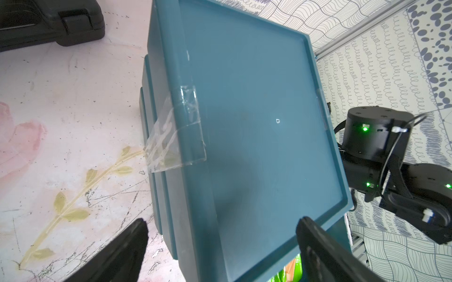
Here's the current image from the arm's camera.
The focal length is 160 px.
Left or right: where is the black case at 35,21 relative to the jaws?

left

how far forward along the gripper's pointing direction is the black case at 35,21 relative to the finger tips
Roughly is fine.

0.19 m

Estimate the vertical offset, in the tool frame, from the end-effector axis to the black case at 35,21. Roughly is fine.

up by 0.12 m

